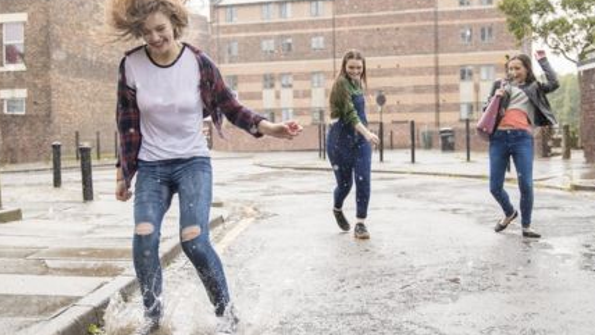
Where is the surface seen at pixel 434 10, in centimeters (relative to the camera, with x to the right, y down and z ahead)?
(998, -1145, 5275)

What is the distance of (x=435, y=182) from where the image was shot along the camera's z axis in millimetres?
14824

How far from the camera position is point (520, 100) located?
7370 millimetres

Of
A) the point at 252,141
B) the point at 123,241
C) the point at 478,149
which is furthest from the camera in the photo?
the point at 252,141

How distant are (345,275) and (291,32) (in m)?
52.6

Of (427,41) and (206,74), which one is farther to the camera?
(427,41)

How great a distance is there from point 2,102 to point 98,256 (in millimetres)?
30097

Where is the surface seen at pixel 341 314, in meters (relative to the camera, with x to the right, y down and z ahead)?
(0.26, 0.86, 4.29)

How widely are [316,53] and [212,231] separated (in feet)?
163

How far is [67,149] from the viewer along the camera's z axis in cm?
3417

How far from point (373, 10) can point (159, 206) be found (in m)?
52.0

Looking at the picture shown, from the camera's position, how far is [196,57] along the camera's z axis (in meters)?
3.98

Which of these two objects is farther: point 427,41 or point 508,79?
point 427,41

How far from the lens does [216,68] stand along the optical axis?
398cm

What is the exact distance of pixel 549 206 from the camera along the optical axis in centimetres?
986

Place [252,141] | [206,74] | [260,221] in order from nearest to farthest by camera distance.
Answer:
[206,74] < [260,221] < [252,141]

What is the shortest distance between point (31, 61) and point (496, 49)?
32982mm

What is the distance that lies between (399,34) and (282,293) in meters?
50.6

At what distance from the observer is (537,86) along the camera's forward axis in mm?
7479

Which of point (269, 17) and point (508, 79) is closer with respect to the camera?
point (508, 79)

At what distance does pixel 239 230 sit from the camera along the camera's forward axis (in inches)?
324

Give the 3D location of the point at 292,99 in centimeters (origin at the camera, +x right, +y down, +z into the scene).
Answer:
(-38, -539, 5764)

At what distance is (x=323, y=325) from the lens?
4.05 meters
